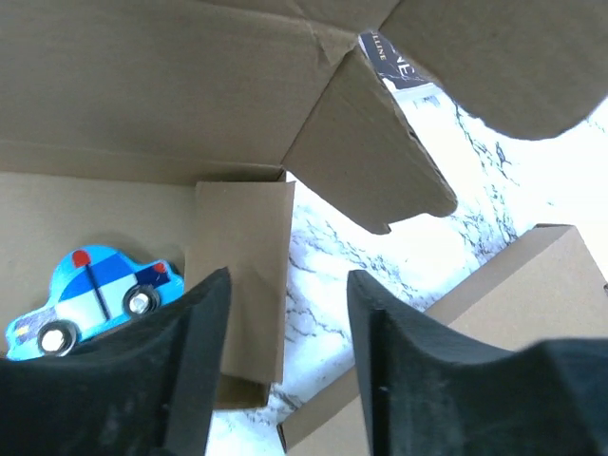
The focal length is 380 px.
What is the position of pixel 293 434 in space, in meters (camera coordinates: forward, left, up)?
(0.192, 0.007, -0.106)

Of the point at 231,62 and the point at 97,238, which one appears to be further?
the point at 97,238

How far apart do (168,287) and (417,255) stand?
14.3cm

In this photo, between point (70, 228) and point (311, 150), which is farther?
point (70, 228)

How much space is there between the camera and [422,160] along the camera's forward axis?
0.337 feet

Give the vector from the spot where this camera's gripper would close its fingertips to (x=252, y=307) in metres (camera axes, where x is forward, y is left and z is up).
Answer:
(0.007, 0.015, -0.014)

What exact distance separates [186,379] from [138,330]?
0.65 inches

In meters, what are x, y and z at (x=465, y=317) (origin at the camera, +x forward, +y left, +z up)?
(0.198, -0.085, -0.047)

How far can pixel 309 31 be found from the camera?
0.075m

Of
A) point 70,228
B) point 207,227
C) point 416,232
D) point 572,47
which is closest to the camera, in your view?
point 572,47

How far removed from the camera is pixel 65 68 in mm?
89

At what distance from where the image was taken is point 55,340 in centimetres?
16.3

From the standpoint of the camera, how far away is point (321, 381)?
21.6 centimetres

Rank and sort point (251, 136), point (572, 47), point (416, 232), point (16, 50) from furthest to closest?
point (416, 232) > point (251, 136) > point (16, 50) > point (572, 47)

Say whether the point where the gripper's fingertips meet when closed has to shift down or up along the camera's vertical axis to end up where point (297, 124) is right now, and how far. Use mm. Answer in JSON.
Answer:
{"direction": "up", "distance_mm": 50}

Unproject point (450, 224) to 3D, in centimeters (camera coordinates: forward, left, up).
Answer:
(23.1, -9.0, 0.3)

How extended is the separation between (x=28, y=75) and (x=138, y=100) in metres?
0.025

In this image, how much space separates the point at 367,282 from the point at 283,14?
8.4 cm

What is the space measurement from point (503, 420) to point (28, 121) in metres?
0.147

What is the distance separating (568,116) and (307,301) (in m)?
0.164

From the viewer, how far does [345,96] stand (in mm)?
94

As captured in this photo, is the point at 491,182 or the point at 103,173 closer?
the point at 103,173

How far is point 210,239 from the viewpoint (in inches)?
6.54

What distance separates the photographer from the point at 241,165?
0.502 ft

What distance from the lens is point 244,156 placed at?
0.141 metres

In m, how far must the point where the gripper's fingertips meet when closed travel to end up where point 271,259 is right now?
0.011

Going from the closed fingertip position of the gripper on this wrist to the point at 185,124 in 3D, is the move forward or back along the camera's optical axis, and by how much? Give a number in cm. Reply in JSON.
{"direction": "back", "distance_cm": 3.2}
